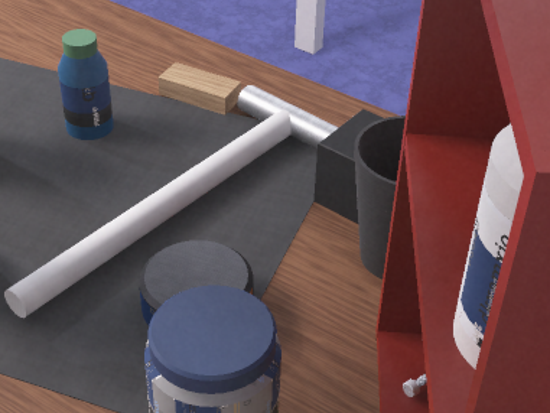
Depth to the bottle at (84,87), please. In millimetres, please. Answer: 853 mm
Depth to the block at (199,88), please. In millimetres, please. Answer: 926 mm
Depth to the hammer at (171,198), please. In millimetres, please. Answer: 792 mm
